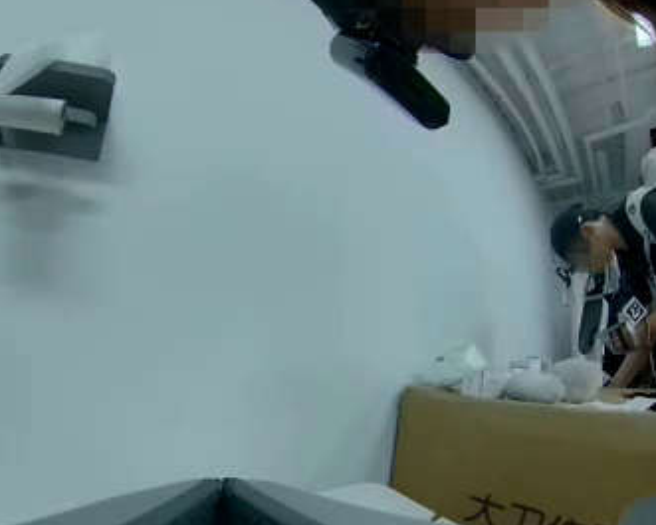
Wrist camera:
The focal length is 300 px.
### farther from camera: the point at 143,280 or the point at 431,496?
point at 431,496

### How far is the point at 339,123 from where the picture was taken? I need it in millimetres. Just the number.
789

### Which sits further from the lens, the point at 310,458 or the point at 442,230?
point at 442,230

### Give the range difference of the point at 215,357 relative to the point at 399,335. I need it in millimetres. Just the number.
-326

